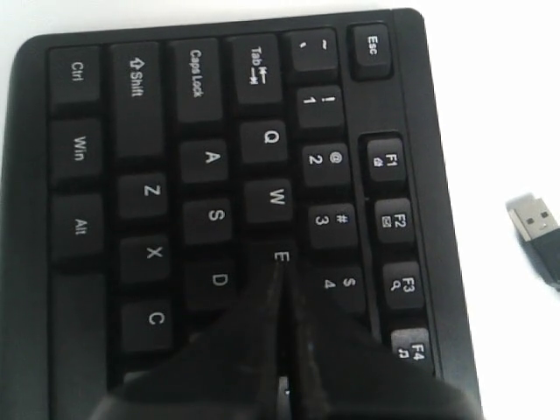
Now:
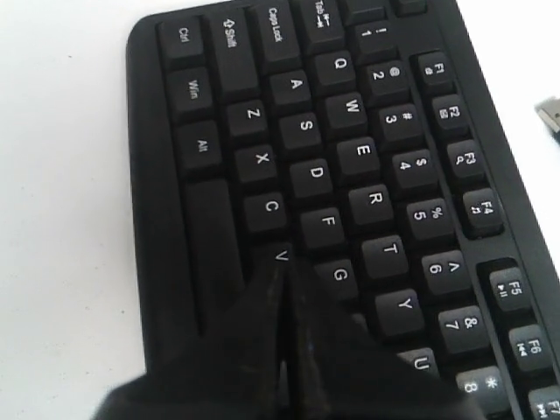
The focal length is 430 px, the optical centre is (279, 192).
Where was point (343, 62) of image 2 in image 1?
[275, 136]
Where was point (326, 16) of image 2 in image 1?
[263, 69]
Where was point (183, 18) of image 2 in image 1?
[80, 47]
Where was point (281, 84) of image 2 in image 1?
[192, 155]
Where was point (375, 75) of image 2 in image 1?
[312, 159]
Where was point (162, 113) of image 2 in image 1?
[39, 172]
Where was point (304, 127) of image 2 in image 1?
[212, 217]
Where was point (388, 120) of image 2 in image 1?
[318, 221]
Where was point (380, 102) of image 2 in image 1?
[311, 194]
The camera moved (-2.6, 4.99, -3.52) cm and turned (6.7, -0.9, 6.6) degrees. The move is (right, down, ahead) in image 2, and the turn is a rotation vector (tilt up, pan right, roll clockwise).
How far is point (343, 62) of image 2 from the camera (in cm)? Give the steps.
Match in image 1: (275, 136)
Lens distortion: small
Without the rotation = (275, 136) rotated by (-6.7, 0.9, -6.6) degrees = (278, 187)
Disparity in y = 187 - 62 = 125 px
Pixels from centre = 187 - 192 = -5 px
Depth = (focal length · move down - pixels from centre · move ahead) / disparity = (430 · 4.99 - (-5) · (-3.52)) / 125 = (2145.7 - 17.6) / 125 = 2128.1 / 125 = 17.0 cm
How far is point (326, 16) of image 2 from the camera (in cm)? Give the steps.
Match in image 1: (263, 69)
Lens distortion: small
Without the rotation = (263, 69) rotated by (-6.7, 0.9, -6.6) degrees = (259, 124)
Disparity in y = 124 - 16 = 108 px
Pixels from centre = 124 - 192 = -68 px
Depth = (focal length · move down - pixels from centre · move ahead) / disparity = (430 · 4.99 - (-68) · (-3.52)) / 108 = (2145.7 - 239.36) / 108 = 1906.34 / 108 = 17.7 cm
